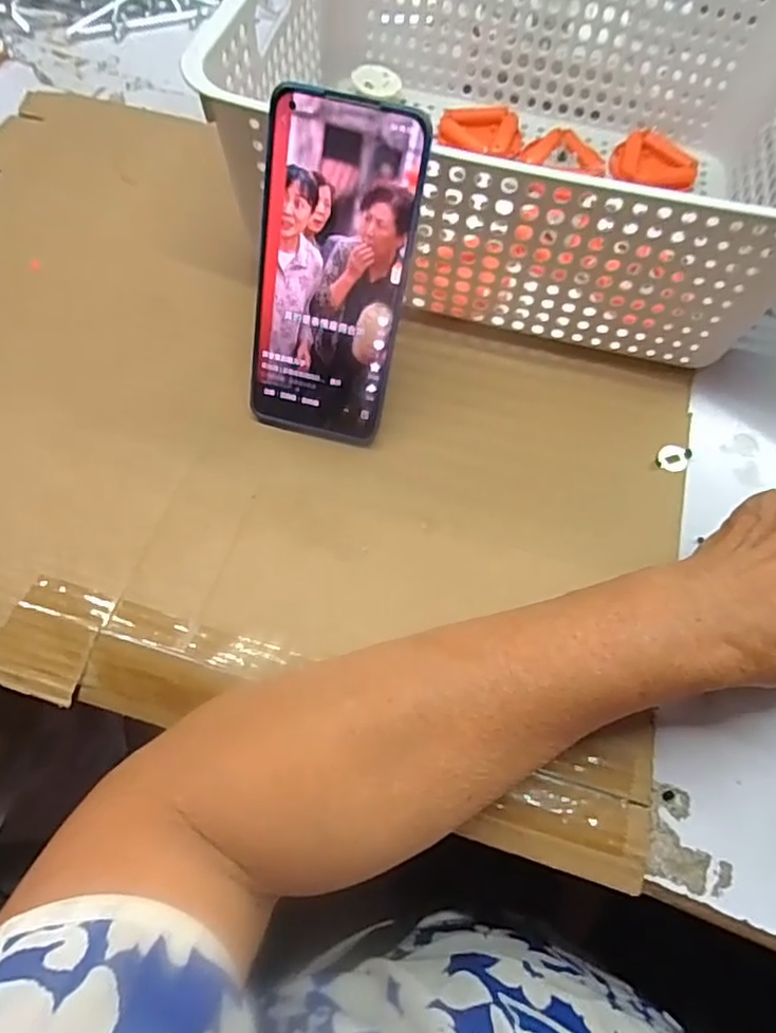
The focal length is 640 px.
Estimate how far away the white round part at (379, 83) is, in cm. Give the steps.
Opposite edges: (350, 78), (402, 84)
True size across the line of sight ~ 4.1 cm
Size in pixels = sqrt((402 - 350)**2 + (84 - 78)**2) = 52 px
Distance = focal length * true size / size in pixels = 640 * 4.1 / 52 = 50.5 cm
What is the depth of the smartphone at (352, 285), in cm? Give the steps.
Opposite edges: (357, 96), (297, 430)
True size across the line of sight ~ 17.5 cm
Size in pixels = sqrt((357 - 297)**2 + (430 - 96)**2) = 339 px
Distance = focal length * true size / size in pixels = 640 * 17.5 / 339 = 33.0 cm
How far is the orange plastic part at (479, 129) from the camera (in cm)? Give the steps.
Opposite edges: (437, 125), (522, 137)
True size across the line of sight ~ 6.6 cm
Size in pixels = sqrt((522 - 437)**2 + (137 - 125)**2) = 86 px
Distance = focal length * true size / size in pixels = 640 * 6.6 / 86 = 49.1 cm
